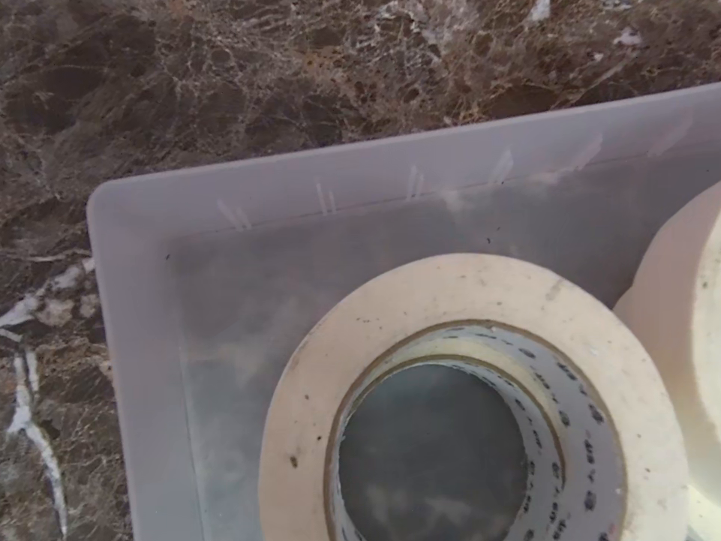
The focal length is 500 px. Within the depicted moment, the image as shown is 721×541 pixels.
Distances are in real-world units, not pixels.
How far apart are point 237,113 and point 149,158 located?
4.0 cm

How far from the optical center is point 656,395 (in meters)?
0.127

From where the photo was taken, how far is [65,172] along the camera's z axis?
0.223m

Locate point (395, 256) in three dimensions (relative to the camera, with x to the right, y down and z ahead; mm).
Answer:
(15, -4, 210)

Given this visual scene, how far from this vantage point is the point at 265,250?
0.213 meters

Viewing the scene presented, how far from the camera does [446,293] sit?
136 mm

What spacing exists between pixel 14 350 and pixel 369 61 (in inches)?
7.21

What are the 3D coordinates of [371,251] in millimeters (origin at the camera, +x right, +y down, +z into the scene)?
(5, -6, 211)

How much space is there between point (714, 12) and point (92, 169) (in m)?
0.281

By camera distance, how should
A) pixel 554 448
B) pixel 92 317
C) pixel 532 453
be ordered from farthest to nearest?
pixel 92 317 → pixel 532 453 → pixel 554 448

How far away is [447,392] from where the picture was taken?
0.199 m

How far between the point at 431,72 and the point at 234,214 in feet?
0.340

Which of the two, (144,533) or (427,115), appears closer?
(144,533)

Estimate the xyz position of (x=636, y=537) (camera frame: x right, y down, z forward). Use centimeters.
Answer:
(7.2, 6.5, 12.0)

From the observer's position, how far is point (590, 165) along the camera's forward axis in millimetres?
215

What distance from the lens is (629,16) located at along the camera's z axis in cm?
23.2

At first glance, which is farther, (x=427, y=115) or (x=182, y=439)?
(x=427, y=115)

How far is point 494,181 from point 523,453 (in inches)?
4.17

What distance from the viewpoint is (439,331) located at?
0.136 metres

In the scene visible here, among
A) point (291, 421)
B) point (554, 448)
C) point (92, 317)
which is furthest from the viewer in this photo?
point (92, 317)

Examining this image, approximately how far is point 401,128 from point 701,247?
0.128m

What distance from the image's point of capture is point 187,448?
0.636 feet

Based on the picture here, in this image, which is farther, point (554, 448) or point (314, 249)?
point (314, 249)
